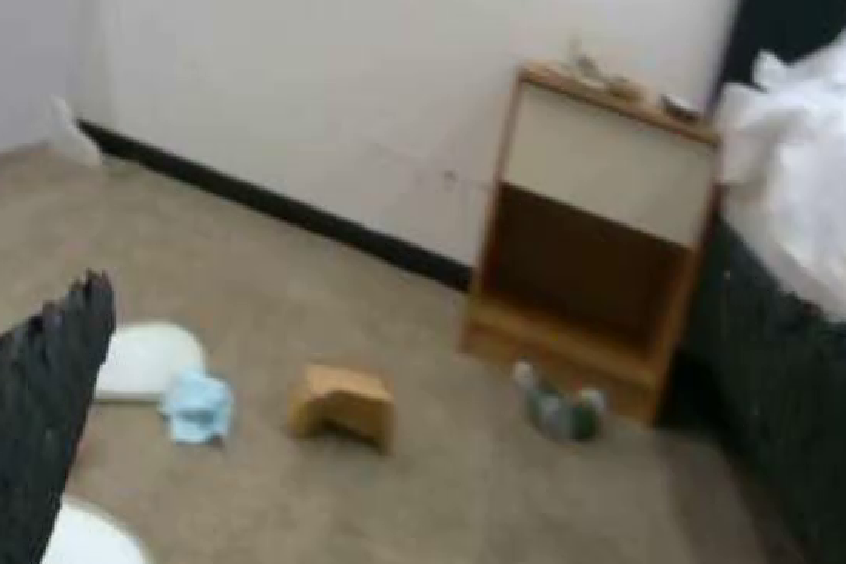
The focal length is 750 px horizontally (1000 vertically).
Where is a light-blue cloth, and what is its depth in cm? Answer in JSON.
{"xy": [199, 401], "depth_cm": 104.9}
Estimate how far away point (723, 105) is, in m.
1.50
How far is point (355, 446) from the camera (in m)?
1.12
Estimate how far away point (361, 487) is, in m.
1.04
